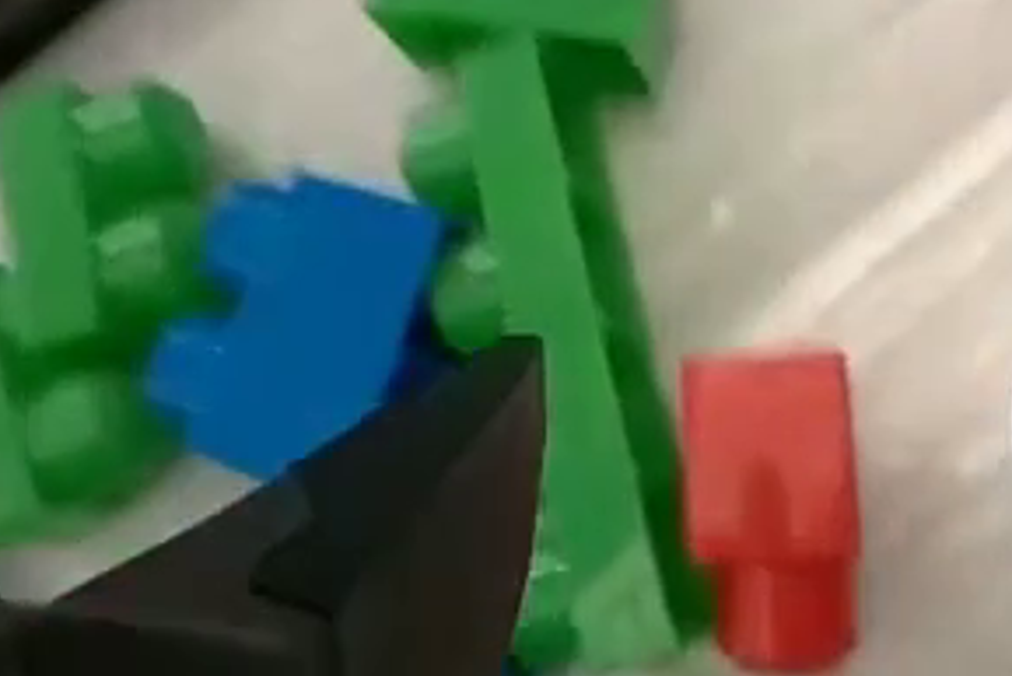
The real width of the red block at (768, 506) is roughly 31 millimetres.
In real life, the red block at (768, 506) is about 57 millimetres long.
Looking through the camera, the green block at (47, 295) is about 241 millimetres away.
By my estimate, the blue block at (309, 320) is 231 millimetres from the camera.
A string stretched from the green block at (47, 295) to the blue block at (309, 320) would measure 61 millimetres.
